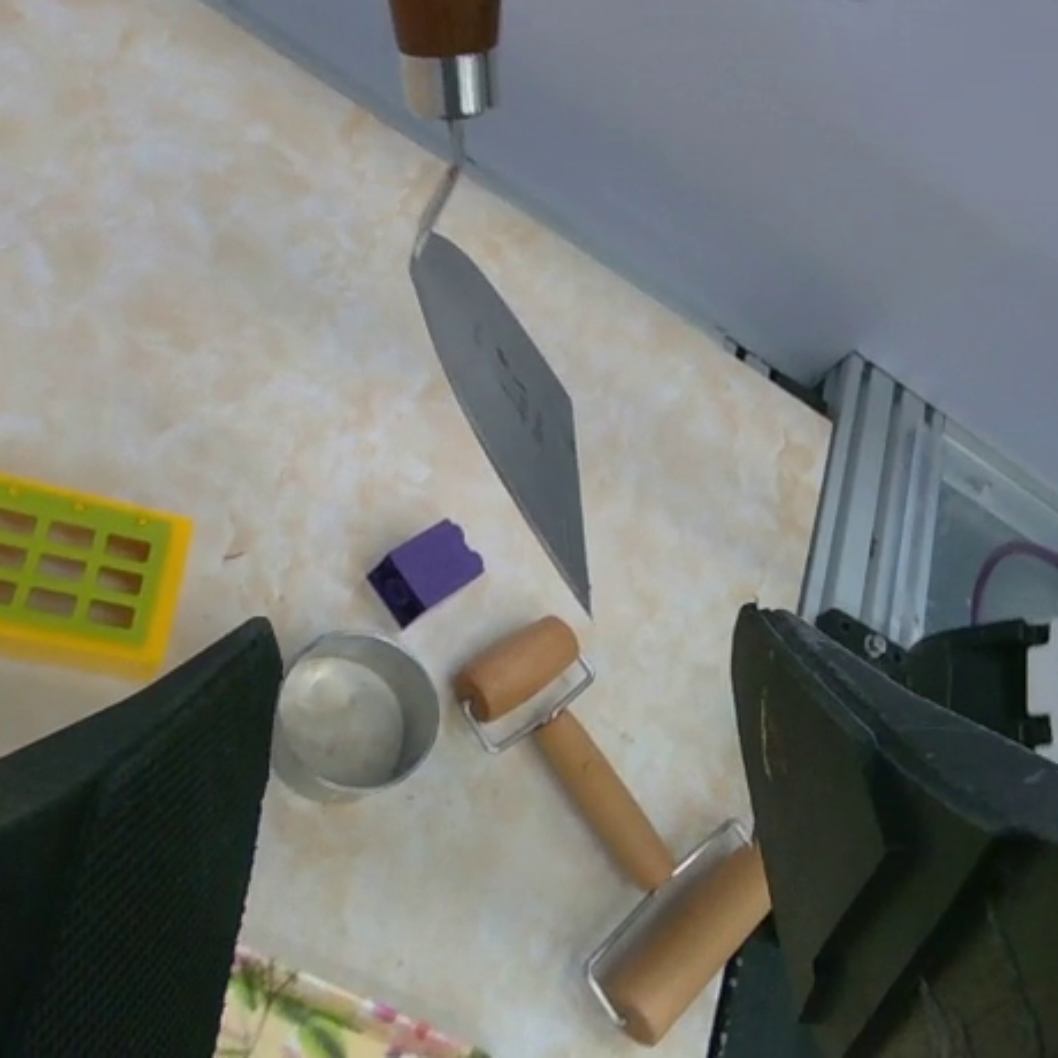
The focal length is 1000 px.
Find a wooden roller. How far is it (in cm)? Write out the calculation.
Pixel: (702, 930)
Endpoints: (666, 915), (721, 967)
Apparent size = sqrt((721 - 666)^2 + (967 - 915)^2) = 76 px
True size ≈ 3.3 cm
Depth = focal length * true size / apparent size = 1000 * 3.3 / 76 = 43.4 cm
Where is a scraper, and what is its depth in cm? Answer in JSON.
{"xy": [451, 24], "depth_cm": 17.3}
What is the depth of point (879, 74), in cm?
56.0
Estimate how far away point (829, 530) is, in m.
0.638
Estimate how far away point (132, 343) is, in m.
0.473
